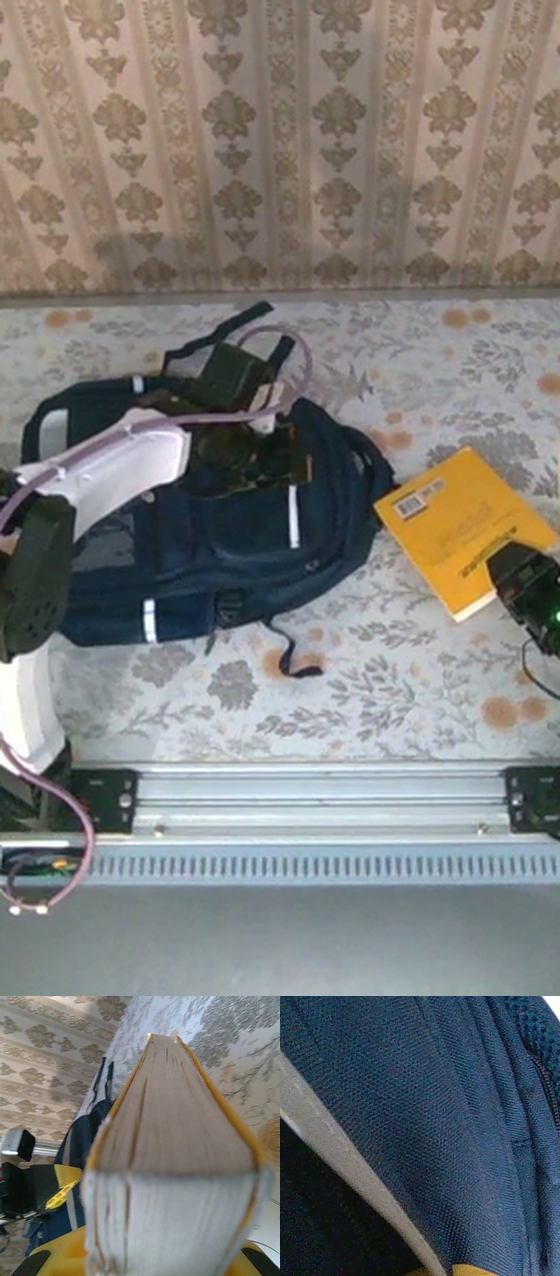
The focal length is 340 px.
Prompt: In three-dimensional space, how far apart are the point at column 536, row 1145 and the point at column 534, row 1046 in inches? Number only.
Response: 1.6

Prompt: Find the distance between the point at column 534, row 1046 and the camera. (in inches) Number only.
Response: 5.4

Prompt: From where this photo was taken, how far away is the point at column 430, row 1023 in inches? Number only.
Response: 4.3

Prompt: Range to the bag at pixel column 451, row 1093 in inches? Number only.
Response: 4.0

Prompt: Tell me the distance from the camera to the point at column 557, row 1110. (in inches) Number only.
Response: 5.4

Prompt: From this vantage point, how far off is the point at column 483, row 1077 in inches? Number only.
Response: 4.6

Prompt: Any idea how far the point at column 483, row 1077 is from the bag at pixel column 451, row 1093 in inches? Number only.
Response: 0.8

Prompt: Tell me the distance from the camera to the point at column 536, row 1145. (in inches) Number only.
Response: 5.0

